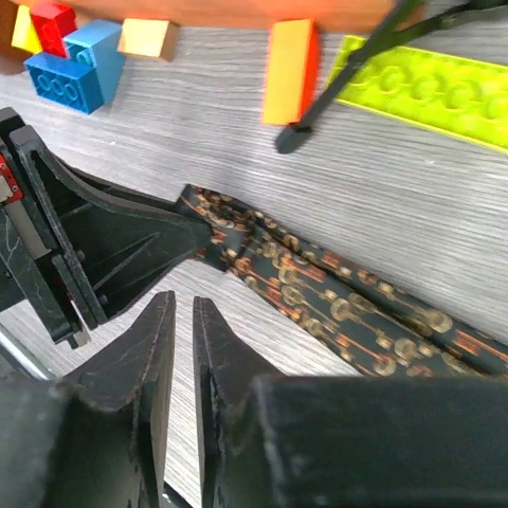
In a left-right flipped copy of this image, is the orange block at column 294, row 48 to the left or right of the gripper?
left
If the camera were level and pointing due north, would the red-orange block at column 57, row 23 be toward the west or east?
west
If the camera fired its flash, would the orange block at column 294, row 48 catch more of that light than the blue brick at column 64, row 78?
yes
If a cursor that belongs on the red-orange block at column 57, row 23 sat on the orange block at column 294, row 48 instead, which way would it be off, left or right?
right
